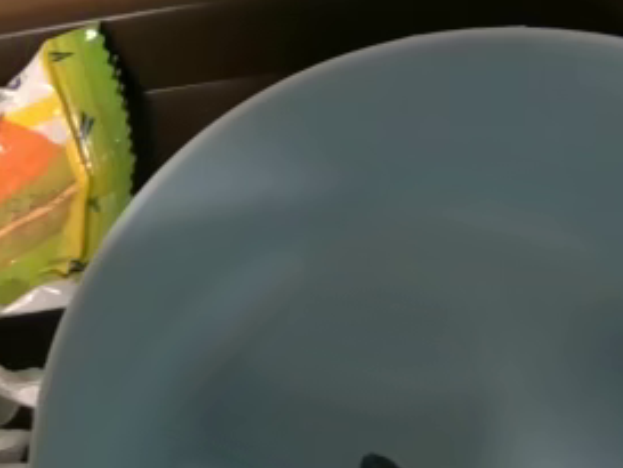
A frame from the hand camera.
**Along the viewing direction, how far away is point (261,450)? Answer in centimeters.**
13.5 centimetres

**how far away is point (573,329) from the camera in this shot
Answer in centimeters.**
13.5 centimetres

**what's the real distance point (573,329) to point (249,339)
Answer in centimeters.**
5.4 centimetres

**Which is closer: point (49,277), point (90,384)?**
point (90,384)

**How far apart are point (468,218) and point (28,270) in real space, point to point? Answer in centimeters.**
8.0 centimetres

**Point (249,339): less than 5.5 centimetres from camera?**
no

**At what distance from the camera does point (468,218) appear? Answer in centimeters.**
13.1 centimetres

**Please verify whether the lens is less than 10 centimetres from point (28,270).**
no

